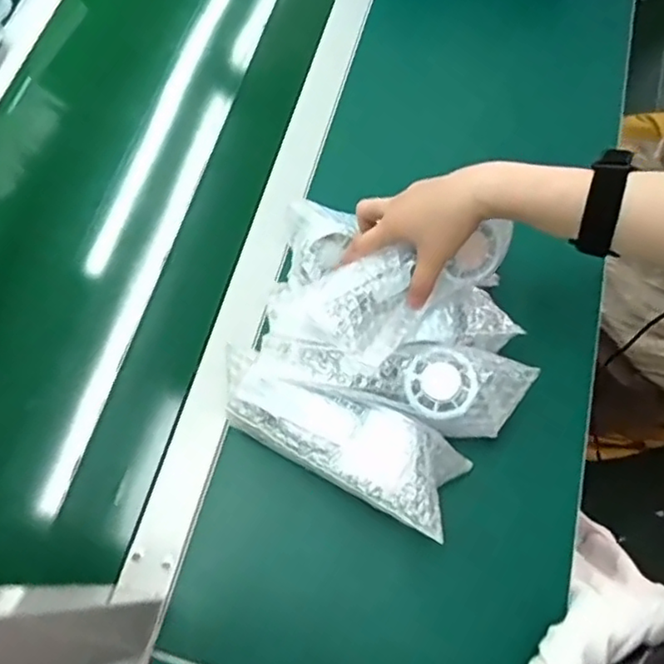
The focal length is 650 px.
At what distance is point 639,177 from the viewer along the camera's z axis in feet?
1.348

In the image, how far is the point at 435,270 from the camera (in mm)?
486

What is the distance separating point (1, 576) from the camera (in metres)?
0.842

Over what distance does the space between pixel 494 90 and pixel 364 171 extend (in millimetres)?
292

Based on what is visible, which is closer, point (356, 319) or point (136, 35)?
point (356, 319)

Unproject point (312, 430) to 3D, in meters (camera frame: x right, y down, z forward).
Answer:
(-0.015, 0.077, 0.520)

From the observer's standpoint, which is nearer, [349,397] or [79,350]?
[349,397]

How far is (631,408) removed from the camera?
124.6 cm

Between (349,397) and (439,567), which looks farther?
(439,567)

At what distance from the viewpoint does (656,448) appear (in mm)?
1250

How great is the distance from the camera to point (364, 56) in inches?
41.40

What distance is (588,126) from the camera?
1134 millimetres

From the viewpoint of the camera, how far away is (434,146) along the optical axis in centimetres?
120.5

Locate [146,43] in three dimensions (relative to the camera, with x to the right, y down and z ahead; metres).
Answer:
(-0.323, -0.503, 1.108)

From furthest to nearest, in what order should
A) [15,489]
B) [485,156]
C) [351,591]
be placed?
[485,156]
[15,489]
[351,591]

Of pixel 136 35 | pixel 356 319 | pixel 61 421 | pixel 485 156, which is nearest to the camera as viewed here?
pixel 356 319

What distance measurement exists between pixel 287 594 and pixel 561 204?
0.377 metres

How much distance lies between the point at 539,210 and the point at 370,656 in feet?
1.242

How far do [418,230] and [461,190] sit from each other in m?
0.050

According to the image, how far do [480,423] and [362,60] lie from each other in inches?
30.00

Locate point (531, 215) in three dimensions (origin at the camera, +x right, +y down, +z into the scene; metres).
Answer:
(0.138, -0.080, 0.440)

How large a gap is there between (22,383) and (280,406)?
549 mm

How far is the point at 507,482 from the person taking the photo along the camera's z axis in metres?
0.577
